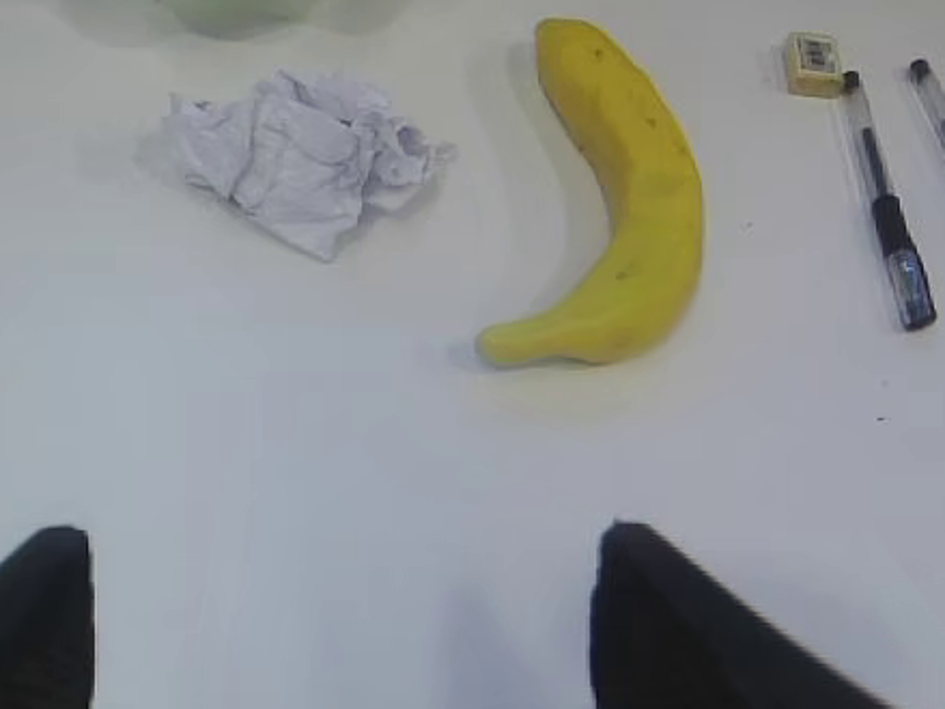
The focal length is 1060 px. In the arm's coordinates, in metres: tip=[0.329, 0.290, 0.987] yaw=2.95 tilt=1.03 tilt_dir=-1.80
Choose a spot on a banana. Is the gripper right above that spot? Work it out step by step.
Banana: pixel (631, 298)
Going straight down, the gripper lands: below the image
Error right in the image ~ 0.119 m
Error up in the image ~ 0.196 m
Image right, in the arm's axes = (cos(yaw), sin(yaw)) = (cos(2.95), sin(2.95)) = (-0.982, 0.190)
Image up, in the arm's axes = (-sin(yaw), cos(yaw)) = (-0.190, -0.982)
Move = error right * image right + error up * image up = 0.119 * (-0.982, 0.190) + 0.196 * (-0.190, -0.982) = (-0.154, -0.170) m
Goal = tip + move = (0.329, 0.290) + (-0.154, -0.170) = (0.175, 0.120) m
Distance to move = sqrt((-0.154)**2 + (-0.170)**2) = 0.229 m
Lined up (within 0.02 m)? 0.229 >= 0.02, so no
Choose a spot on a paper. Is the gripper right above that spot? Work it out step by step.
Paper: pixel (302, 154)
Going straight down, the gripper lands: below the image
Error right in the image ~ -0.003 m
Error up in the image ~ 0.268 m
Image right, in the arm's axes = (cos(yaw), sin(yaw)) = (cos(2.95), sin(2.95)) = (-0.982, 0.190)
Image up, in the arm's axes = (-sin(yaw), cos(yaw)) = (-0.190, -0.982)
Move = error right * image right + error up * image up = -0.003 * (-0.982, 0.190) + 0.268 * (-0.190, -0.982) = (-0.048, -0.264) m
Goal = tip + move = (0.329, 0.290) + (-0.048, -0.264) = (0.281, 0.026) m
Distance to move = sqrt((-0.048)**2 + (-0.264)**2) = 0.268 m
Lined up (within 0.02 m)? 0.268 >= 0.02, so no
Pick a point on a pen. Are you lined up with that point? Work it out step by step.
Pen: pixel (898, 251)
Going straight down, the gripper lands: below the image
Error right in the image ~ 0.244 m
Error up in the image ~ 0.245 m
Image right, in the arm's axes = (cos(yaw), sin(yaw)) = (cos(2.95), sin(2.95)) = (-0.982, 0.190)
Image up, in the arm's axes = (-sin(yaw), cos(yaw)) = (-0.190, -0.982)
Move = error right * image right + error up * image up = 0.244 * (-0.982, 0.190) + 0.245 * (-0.190, -0.982) = (-0.286, -0.194) m
Goal = tip + move = (0.329, 0.290) + (-0.286, -0.194) = (0.043, 0.096) m
Distance to move = sqrt((-0.286)**2 + (-0.194)**2) = 0.346 m
Lined up (within 0.02 m)? 0.346 >= 0.02, so no
